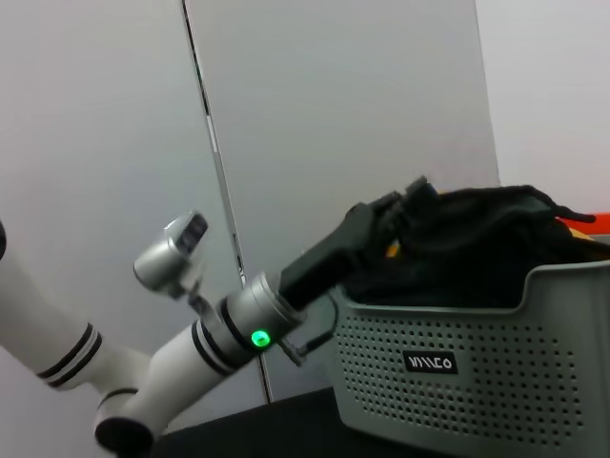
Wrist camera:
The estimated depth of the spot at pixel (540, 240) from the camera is 502mm.
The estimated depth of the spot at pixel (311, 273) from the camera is 458mm.
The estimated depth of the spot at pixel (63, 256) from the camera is 724mm.
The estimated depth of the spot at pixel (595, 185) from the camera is 711mm.
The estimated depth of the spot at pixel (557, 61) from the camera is 713mm.
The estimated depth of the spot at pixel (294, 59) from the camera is 754mm.
